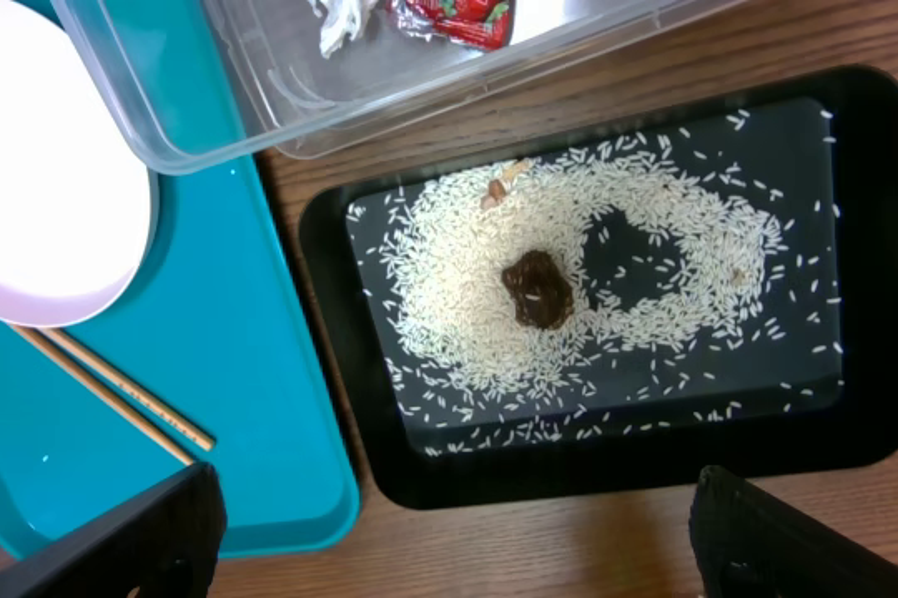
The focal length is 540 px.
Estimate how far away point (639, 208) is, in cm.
27.4
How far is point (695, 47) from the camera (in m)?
0.25
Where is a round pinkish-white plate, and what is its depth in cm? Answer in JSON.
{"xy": [39, 181], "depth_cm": 32.2}
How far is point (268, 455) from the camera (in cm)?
35.9
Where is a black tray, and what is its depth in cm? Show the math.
Position in the image: (842, 429)
Opposite edges: (593, 127), (674, 483)
Size in the image = √((674 − 593)² + (483 − 127)²) = 365 px
Physical size ≈ 19.9 cm
Depth = focal length × physical size ÷ size in the image = 540 × 19.9 ÷ 365 = 29.4 cm
